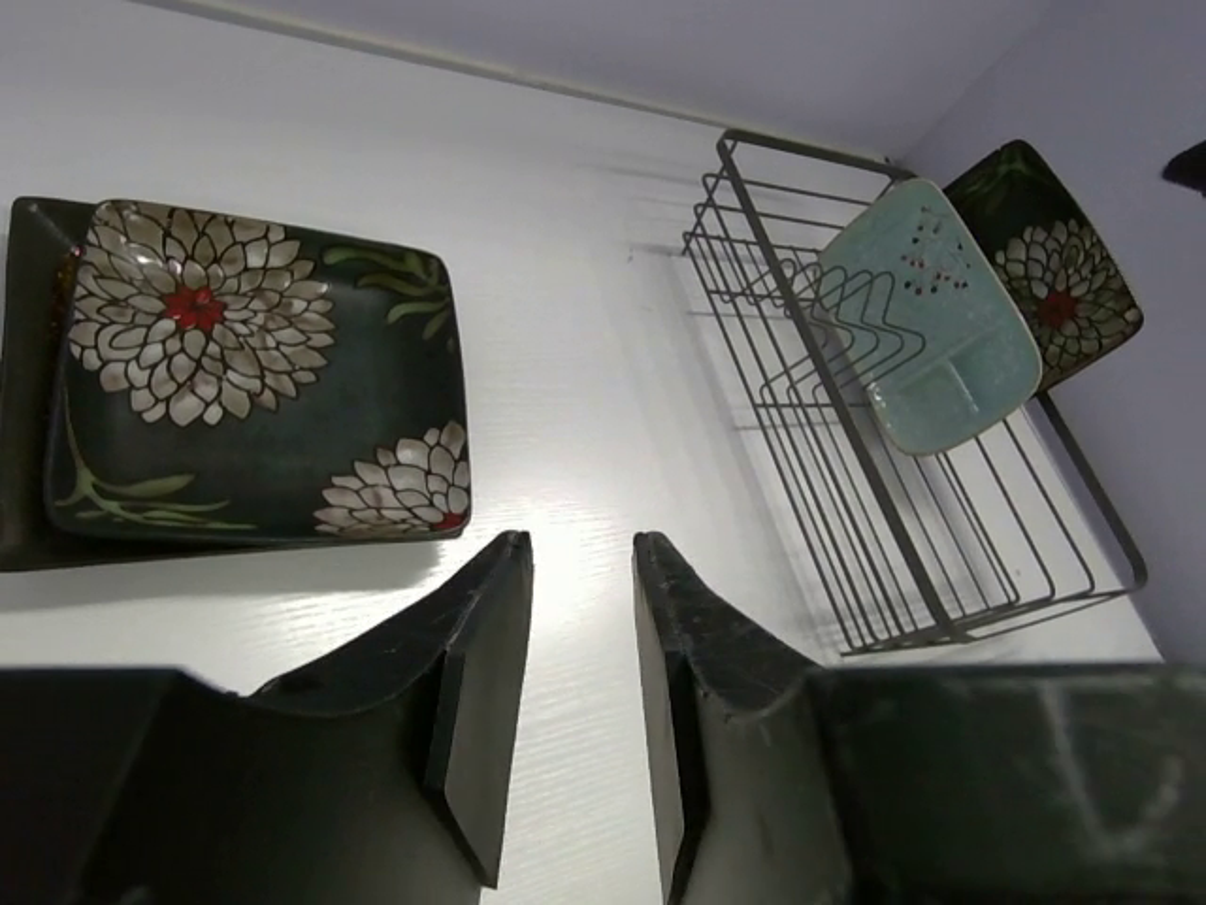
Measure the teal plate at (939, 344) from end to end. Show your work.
Actual size ≈ 21.0 cm
Endpoints: (859, 215), (985, 429)
Size in pixels = √((985 − 859)² + (429 − 215)²) = 248 px
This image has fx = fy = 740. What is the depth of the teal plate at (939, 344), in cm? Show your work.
Depth = focal length × actual size ÷ size in pixels = 740 × 21.0 ÷ 248 = 62.7 cm
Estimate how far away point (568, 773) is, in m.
0.384
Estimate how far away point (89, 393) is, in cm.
33.5
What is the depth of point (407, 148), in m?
0.546
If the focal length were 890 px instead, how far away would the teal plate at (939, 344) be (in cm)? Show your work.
Depth = focal length × actual size ÷ size in pixels = 890 × 21.0 ÷ 248 = 75.4 cm
